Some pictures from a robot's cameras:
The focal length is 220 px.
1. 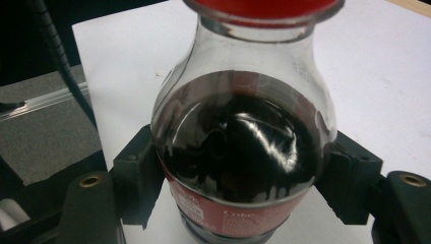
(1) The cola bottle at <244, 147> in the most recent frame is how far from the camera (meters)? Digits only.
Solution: 0.067
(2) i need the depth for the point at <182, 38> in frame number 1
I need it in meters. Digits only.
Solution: 0.327
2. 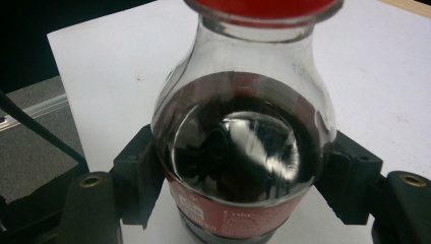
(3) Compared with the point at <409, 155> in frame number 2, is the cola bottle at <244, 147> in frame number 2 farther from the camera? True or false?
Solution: false
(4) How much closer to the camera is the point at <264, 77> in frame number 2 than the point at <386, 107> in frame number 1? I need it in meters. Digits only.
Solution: 0.169
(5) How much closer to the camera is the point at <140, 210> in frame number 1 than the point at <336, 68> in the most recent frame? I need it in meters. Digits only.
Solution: 0.194
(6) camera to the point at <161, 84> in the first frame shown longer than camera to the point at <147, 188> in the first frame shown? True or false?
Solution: true
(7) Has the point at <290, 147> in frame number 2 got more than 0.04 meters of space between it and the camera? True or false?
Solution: true
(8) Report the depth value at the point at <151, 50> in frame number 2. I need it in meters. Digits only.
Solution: 0.311
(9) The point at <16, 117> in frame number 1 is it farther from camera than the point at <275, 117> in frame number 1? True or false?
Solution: true
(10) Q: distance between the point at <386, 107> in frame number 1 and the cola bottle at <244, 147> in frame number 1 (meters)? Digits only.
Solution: 0.239
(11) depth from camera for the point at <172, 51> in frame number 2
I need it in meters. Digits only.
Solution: 0.307
